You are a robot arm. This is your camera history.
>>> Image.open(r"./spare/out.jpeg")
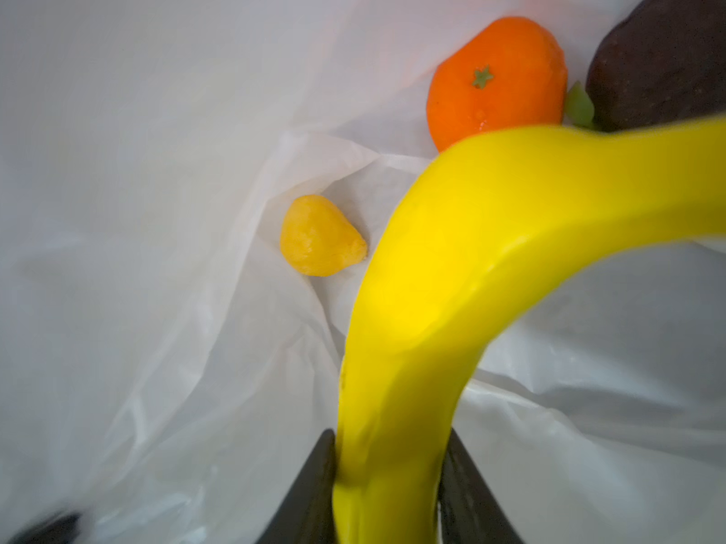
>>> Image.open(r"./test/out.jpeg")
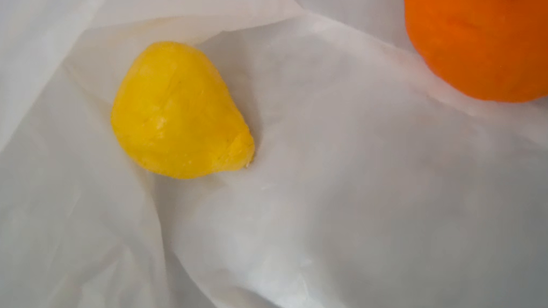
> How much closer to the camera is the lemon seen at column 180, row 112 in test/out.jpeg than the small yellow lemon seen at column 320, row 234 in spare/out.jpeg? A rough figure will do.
6 centimeters
